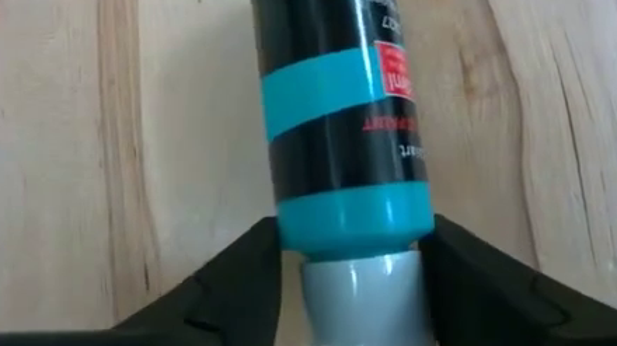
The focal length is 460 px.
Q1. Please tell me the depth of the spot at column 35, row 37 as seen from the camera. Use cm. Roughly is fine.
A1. roughly 13 cm

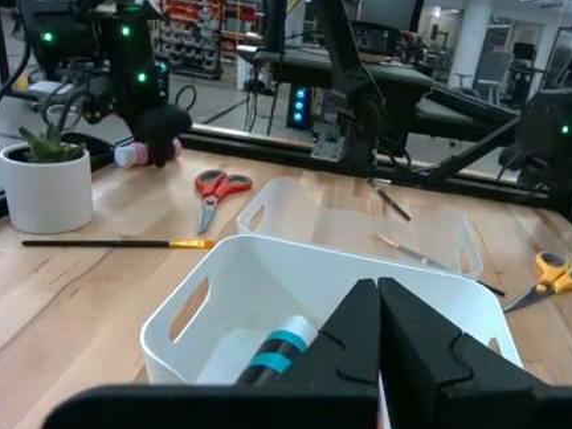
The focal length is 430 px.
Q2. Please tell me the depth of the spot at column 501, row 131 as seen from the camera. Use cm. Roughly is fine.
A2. roughly 69 cm

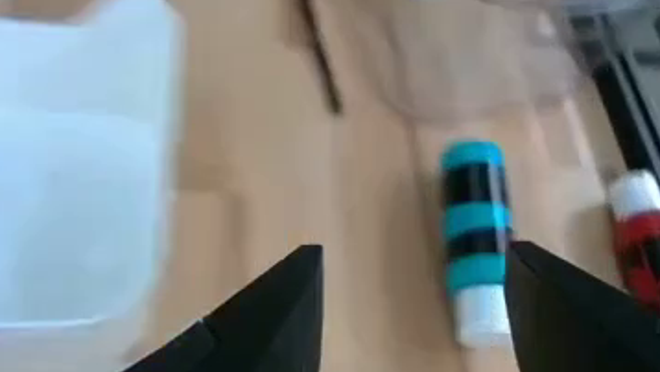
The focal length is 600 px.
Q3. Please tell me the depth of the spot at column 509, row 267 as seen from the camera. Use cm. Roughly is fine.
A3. roughly 10 cm

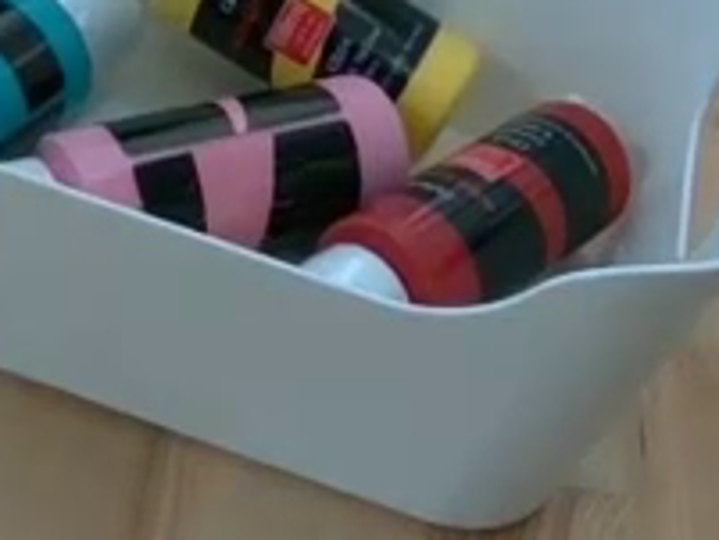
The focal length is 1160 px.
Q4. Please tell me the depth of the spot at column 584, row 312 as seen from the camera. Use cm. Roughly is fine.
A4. roughly 17 cm

